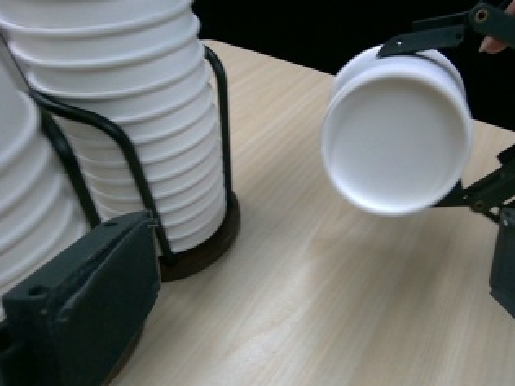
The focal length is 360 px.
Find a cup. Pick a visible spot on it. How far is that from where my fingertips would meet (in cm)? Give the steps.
Where the fingertips would meet: pixel (326, 219), depth ≈ 11.4 cm
Cup: pixel (396, 132), depth ≈ 17.3 cm
Forward = object depth − fingertip depth = 17.3 − 11.4 = 5.9 cm
Right of the fingertips ≈ 3.9 cm
Down from the fingertips ≈ -3.8 cm
Straight-line distance = √(forward² + right² + down²) = √(5.9² + 3.9² + (-3.8)²) = 8.0 cm
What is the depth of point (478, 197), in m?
0.19
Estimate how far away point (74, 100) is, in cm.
16.1
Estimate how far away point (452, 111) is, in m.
0.16
